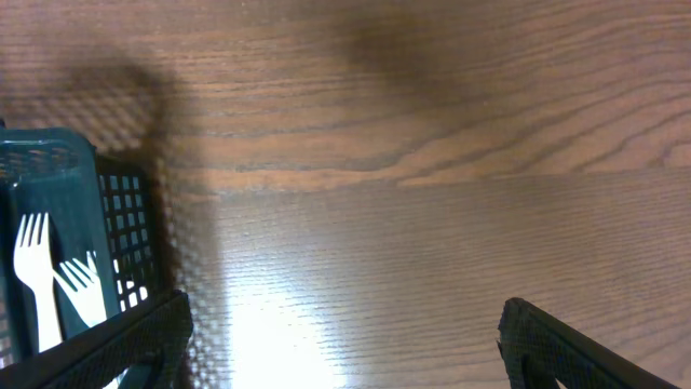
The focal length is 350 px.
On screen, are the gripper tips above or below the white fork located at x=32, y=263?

Below.

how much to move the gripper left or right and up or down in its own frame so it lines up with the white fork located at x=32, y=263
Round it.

Left by 0.23 meters / down by 0.08 meters.

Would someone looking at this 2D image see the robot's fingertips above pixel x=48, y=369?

Yes.

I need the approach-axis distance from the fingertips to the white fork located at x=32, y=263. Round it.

0.13 meters.

